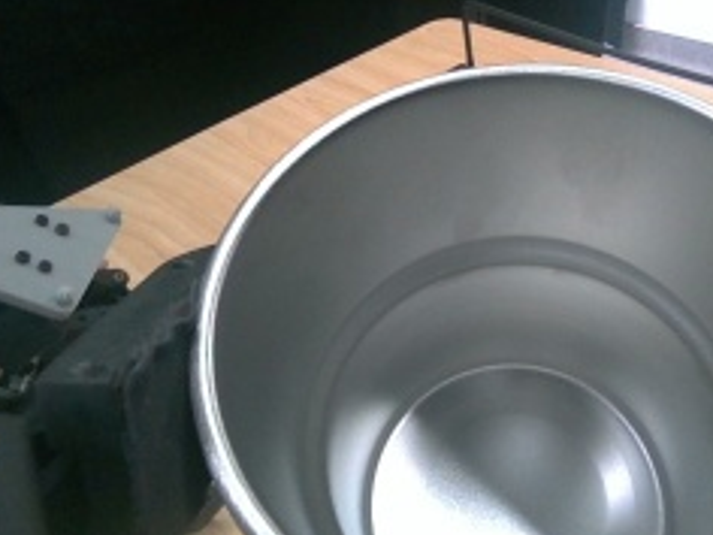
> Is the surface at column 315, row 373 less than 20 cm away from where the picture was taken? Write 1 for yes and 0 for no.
1
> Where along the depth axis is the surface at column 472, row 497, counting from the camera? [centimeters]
10.3 cm
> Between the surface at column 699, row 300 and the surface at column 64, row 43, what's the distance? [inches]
48.7 in
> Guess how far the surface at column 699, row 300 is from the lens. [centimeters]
8.9 cm
